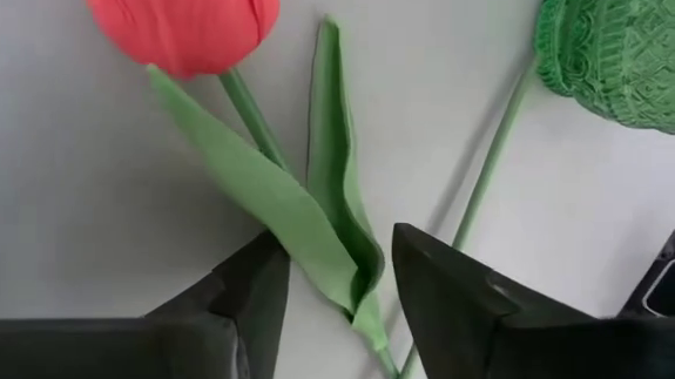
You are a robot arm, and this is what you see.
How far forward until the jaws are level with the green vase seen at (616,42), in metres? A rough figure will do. 0.02m
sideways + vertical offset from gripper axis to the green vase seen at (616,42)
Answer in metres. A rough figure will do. right 0.08m, then up 0.05m
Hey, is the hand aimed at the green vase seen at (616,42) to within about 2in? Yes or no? no
